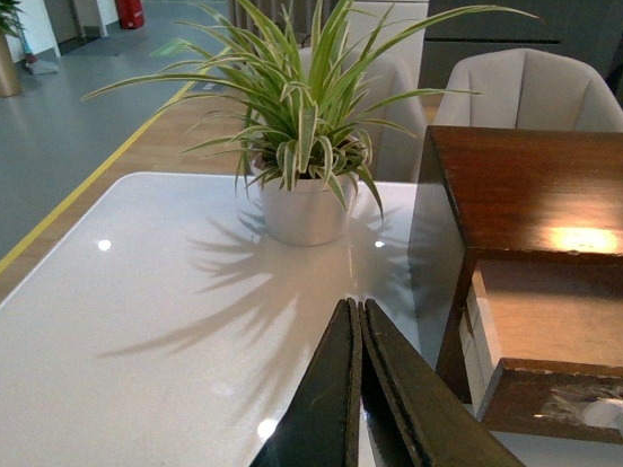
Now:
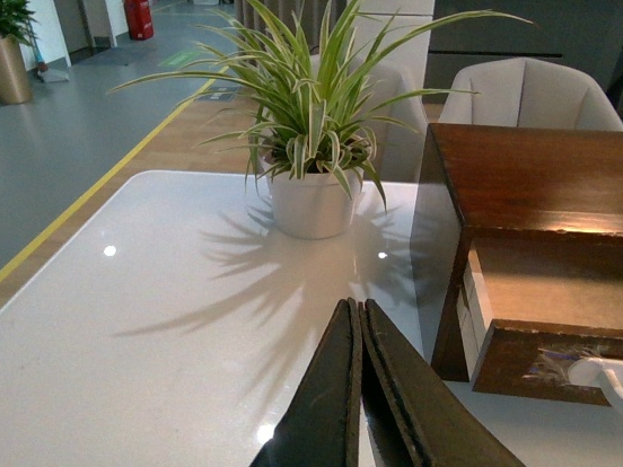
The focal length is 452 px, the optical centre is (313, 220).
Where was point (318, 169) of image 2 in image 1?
[311, 175]
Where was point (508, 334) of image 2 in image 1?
[518, 374]
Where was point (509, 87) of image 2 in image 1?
[509, 79]
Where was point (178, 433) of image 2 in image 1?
[165, 466]
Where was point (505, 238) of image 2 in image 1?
[512, 260]
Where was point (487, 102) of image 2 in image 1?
[485, 95]
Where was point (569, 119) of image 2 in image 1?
[570, 112]
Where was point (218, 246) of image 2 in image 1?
[208, 255]
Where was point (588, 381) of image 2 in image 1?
[605, 423]
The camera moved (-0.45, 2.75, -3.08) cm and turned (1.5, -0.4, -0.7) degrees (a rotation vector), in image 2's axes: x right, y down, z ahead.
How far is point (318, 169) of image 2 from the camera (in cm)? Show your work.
Same point in image 1: (311, 175)
Lens distortion: small
With the camera's turn undone = (311, 175) rotated by (-1.5, 0.4, 0.7) degrees = (315, 187)
Parallax in y = 187 - 169 = 18 px
Pixels from centre = 187 - 220 = -33 px
Depth = (focal length · move down - pixels from centre · move ahead) / parallax = (452 · 2.75 - (-33) · (-3.08)) / 18 = (1243 - 101.64) / 18 = 1141.36 / 18 = 63.4 cm
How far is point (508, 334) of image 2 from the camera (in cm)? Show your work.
Same point in image 1: (518, 374)
Lens distortion: small
With the camera's turn undone = (518, 374) rotated by (-1.5, 0.4, 0.7) degrees = (522, 390)
Parallax in y = 390 - 334 = 56 px
Pixels from centre = 390 - 220 = 170 px
Depth = (focal length · move down - pixels from centre · move ahead) / parallax = (452 · 2.75 - 170 · (-3.08)) / 56 = (1243 - (-523.6)) / 56 = 1766.6 / 56 = 31.5 cm
